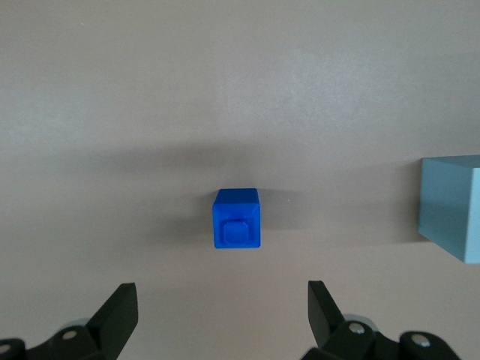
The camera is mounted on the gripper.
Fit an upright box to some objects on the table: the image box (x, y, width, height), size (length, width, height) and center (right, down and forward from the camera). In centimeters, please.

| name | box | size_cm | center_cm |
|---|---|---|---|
| blue cube | [212, 188, 49, 60] | [4.6, 4.4, 7.5] | [-0.1, 3.6, 30.5] |

